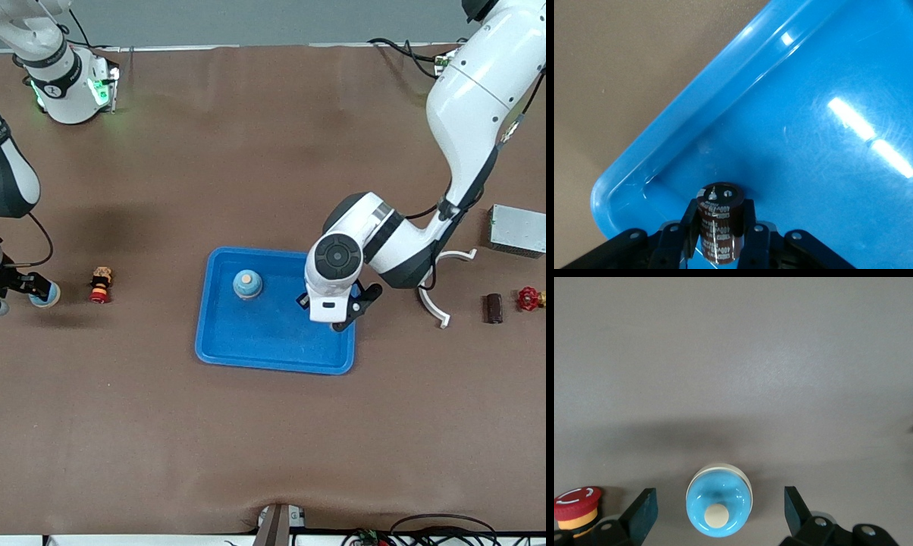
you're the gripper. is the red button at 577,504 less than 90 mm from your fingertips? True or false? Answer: false
